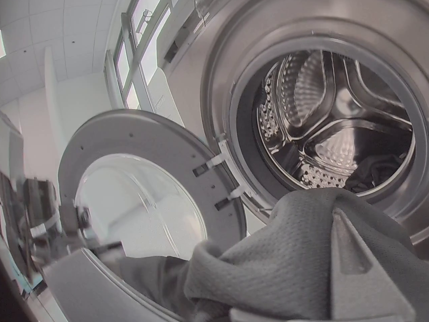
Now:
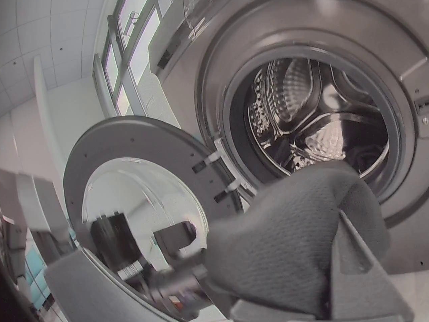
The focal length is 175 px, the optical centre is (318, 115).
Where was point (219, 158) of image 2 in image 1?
[223, 162]
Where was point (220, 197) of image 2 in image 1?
[222, 205]
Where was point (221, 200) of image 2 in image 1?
[223, 208]
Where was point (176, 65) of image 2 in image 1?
[183, 58]
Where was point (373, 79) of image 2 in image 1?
[402, 76]
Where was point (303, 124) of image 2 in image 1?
[314, 130]
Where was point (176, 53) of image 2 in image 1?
[184, 45]
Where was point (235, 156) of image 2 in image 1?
[240, 161]
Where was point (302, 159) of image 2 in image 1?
[311, 167]
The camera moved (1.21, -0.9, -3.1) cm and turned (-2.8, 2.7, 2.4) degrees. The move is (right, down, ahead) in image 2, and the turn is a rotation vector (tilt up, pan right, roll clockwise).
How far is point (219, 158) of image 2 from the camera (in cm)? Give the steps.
Match in image 1: (223, 162)
Lens distortion: too large to triangulate
Depth ≈ 34.7 cm
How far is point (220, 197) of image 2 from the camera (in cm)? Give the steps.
Match in image 1: (222, 205)
Lens distortion: too large to triangulate
Depth ≈ 31.4 cm
